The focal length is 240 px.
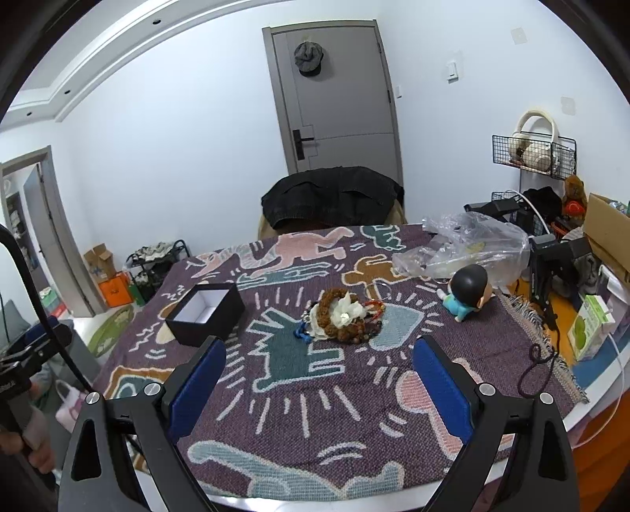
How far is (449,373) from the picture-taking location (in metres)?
0.078

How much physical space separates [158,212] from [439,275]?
2182 millimetres

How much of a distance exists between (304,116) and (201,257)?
138.6 cm

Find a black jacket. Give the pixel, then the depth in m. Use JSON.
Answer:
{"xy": [333, 199], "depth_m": 0.807}

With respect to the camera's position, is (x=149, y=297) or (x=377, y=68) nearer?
(x=377, y=68)

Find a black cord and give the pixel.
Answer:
[538,364]

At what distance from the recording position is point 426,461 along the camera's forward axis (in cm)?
17.0

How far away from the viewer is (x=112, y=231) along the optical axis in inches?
69.22

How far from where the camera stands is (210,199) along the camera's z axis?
1760 mm

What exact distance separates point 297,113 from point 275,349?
169.9 cm

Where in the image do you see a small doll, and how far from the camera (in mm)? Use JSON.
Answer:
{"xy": [469, 292], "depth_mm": 291}

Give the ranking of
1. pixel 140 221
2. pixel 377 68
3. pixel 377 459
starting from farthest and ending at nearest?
pixel 140 221 → pixel 377 68 → pixel 377 459

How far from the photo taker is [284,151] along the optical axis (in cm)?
163.7

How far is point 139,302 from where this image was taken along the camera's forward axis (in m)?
1.953

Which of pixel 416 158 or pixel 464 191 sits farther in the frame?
pixel 416 158

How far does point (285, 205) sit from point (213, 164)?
1247 mm

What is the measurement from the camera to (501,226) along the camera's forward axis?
0.338 meters

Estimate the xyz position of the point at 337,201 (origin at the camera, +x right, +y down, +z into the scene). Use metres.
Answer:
(0.063, -0.239, 0.802)

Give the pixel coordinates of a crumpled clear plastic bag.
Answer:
(469, 246)

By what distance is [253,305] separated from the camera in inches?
18.07

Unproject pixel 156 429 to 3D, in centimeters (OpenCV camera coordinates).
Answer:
(-4.7, 4.6, 4.7)
